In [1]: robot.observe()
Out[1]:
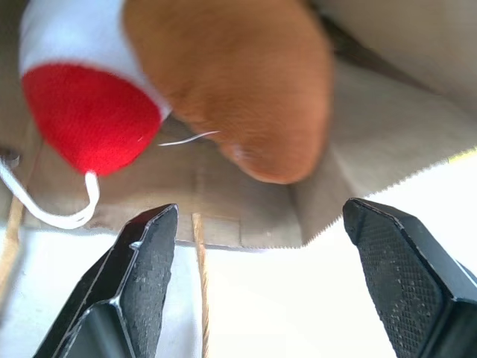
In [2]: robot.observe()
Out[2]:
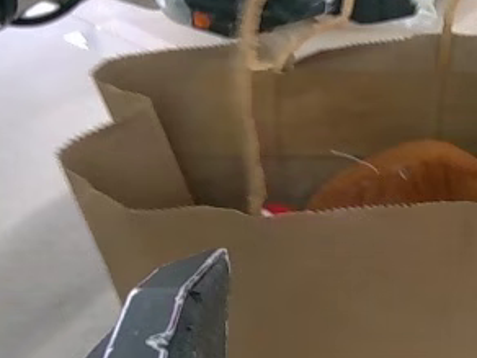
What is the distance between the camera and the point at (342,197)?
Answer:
31.3 centimeters
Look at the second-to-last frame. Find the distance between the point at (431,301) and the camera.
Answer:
6.1 centimeters
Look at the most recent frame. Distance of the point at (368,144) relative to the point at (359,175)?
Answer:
2.1 centimeters
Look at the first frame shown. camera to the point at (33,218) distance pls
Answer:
11.3 centimeters
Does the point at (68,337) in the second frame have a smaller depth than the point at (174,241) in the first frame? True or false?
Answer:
false
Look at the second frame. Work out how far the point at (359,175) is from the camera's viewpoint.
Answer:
31.4 centimeters
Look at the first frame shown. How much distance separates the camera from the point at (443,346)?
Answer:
6.1 centimeters
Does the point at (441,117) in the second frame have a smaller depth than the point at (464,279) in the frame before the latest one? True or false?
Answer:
false
